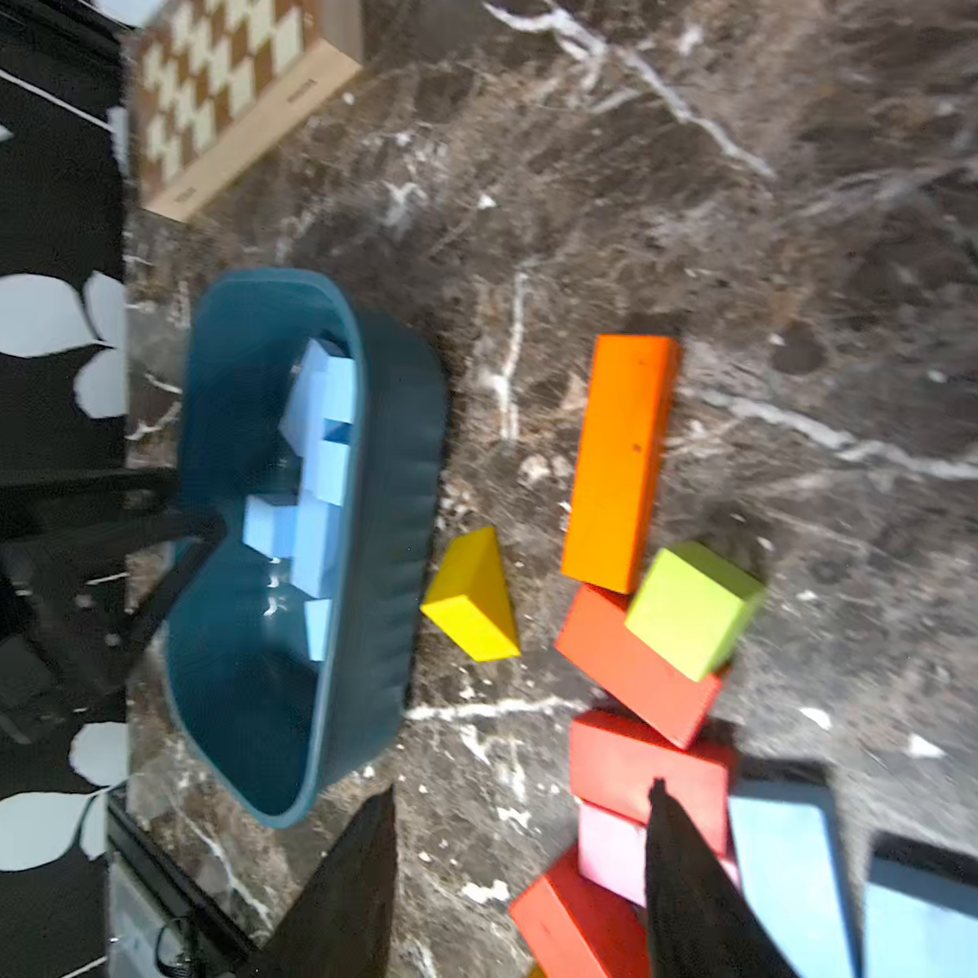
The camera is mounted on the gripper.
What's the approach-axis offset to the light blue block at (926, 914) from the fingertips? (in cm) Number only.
2.7
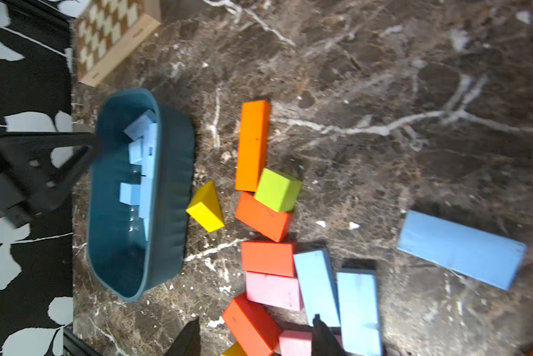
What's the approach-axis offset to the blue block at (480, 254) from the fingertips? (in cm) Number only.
5.4
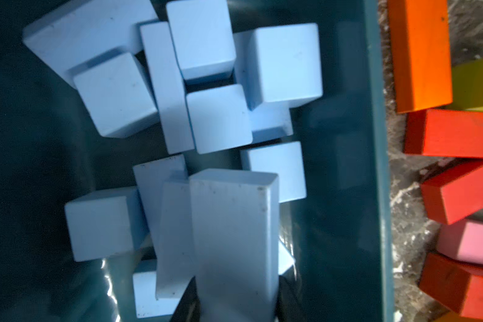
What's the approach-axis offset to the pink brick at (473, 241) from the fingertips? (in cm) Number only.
5.0
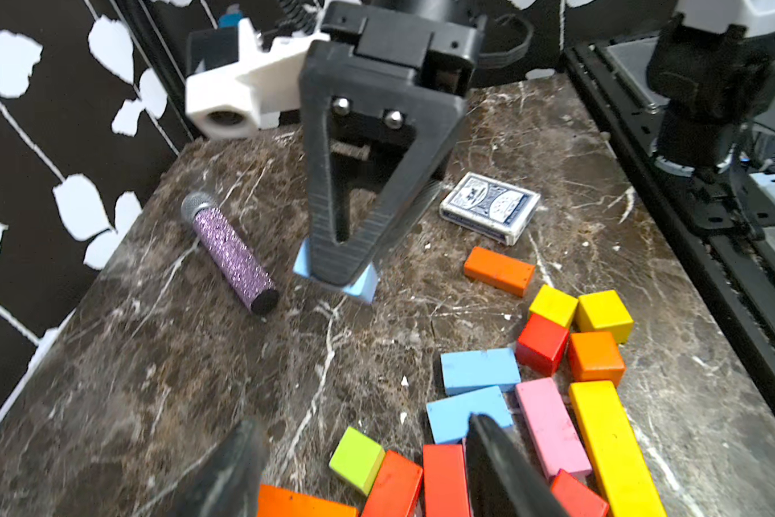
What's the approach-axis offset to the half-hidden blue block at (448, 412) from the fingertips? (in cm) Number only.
14.0
